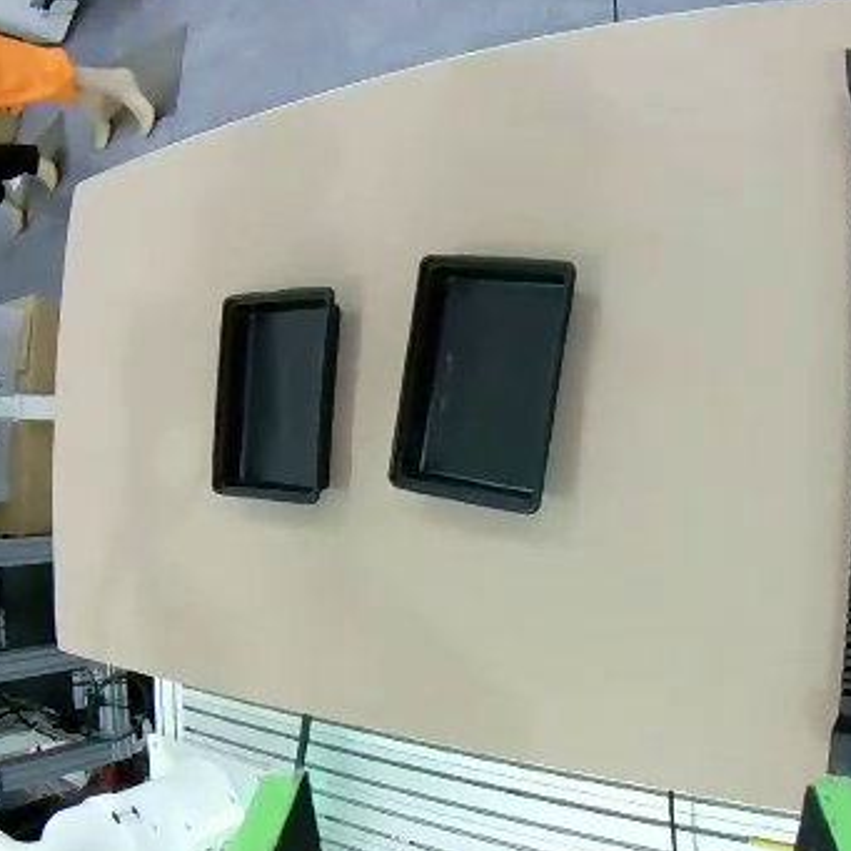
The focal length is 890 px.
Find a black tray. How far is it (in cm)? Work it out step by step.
Location: (485, 350)
Edges: (463, 499), (499, 260)
Apparent size = sqrt((499 - 463)**2 + (499 - 260)**2) = 242 px
True size ~ 18.8 cm
Depth = focal length * true size / apparent size = 890 * 18.8 / 242 = 69.1 cm
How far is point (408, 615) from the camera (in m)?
0.755
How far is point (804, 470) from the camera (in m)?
0.593
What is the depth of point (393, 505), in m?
0.755
